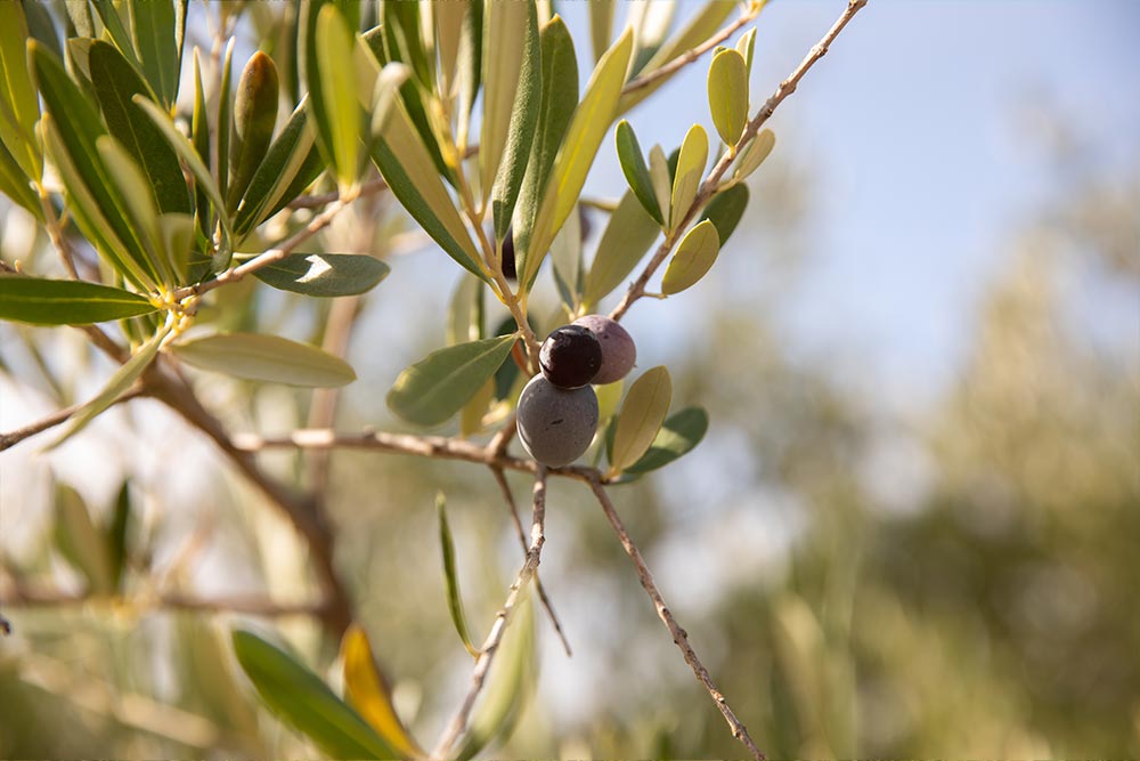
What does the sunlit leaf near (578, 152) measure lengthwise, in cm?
5.3 cm
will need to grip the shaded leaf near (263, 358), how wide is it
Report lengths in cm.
0.9 cm
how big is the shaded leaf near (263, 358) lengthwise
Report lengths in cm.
3.9 cm
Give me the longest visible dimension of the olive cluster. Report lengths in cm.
3.3 cm
